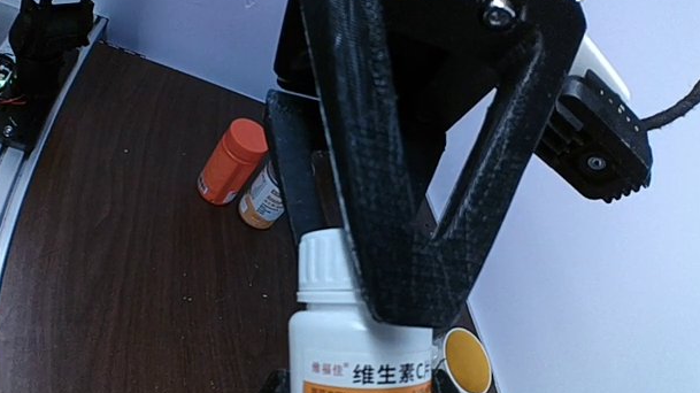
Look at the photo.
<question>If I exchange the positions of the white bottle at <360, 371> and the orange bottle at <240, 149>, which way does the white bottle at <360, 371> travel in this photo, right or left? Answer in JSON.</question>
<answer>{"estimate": "left"}</answer>
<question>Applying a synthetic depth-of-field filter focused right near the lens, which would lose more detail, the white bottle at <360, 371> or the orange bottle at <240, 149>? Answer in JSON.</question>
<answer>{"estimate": "the orange bottle"}</answer>
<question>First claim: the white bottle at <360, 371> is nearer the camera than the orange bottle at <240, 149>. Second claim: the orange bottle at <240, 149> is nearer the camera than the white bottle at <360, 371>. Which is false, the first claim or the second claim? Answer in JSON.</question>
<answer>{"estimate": "the second claim"}</answer>
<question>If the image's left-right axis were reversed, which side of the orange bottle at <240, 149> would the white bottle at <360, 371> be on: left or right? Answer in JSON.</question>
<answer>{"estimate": "left"}</answer>
